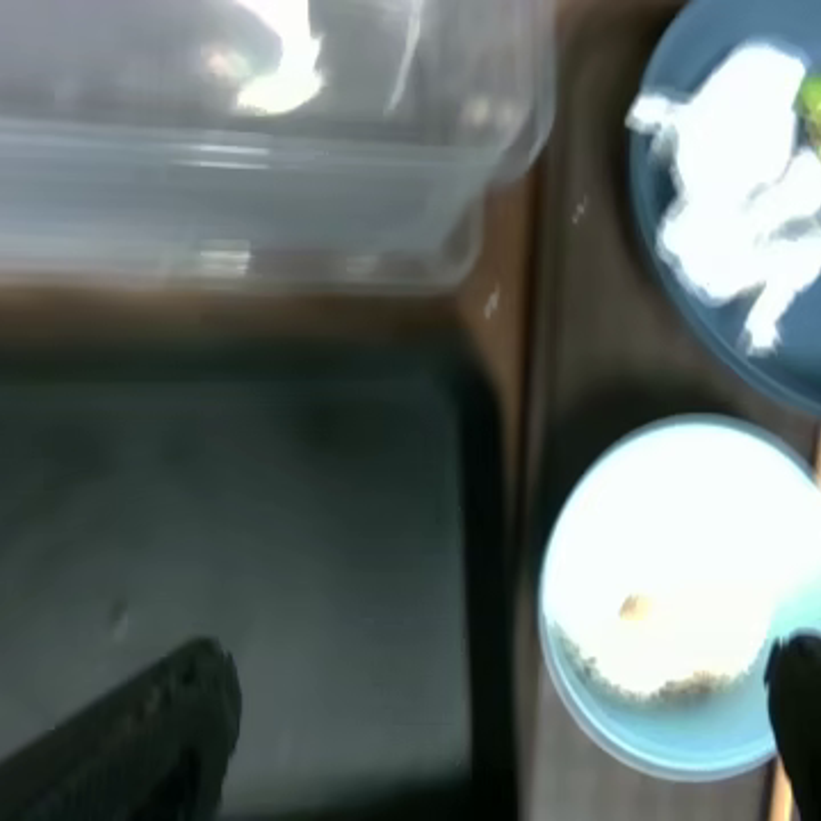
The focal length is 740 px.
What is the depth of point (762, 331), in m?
0.29
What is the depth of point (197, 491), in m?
0.27
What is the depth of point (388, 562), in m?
0.28
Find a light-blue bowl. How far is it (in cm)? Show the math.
Pixel: (698, 459)
Opposite edges: (595, 741), (787, 450)
Size in the image = √((787 - 595)² + (741 - 450)²) = 349 px
Actual size ≈ 12.7 cm
Distance = focal length · actual size / size in the image = 740 · 12.7 / 349 = 26.9 cm
